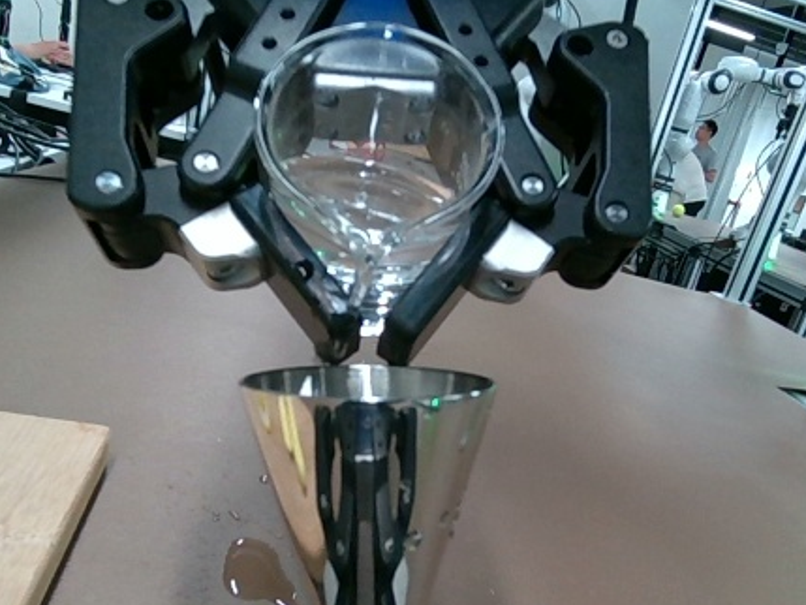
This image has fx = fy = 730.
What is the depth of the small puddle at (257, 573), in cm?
31.7
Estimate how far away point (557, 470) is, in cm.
47.2
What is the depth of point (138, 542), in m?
0.300
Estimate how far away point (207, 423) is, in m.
0.410
